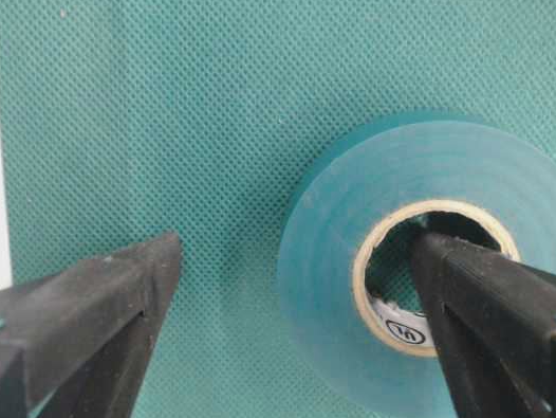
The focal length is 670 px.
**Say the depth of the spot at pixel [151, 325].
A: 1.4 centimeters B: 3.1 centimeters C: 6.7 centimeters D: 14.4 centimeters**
D

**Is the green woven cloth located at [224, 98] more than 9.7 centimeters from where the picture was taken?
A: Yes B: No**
A

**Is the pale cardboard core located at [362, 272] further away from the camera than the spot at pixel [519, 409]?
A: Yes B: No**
A

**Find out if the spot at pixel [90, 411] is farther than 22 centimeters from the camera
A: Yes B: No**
B

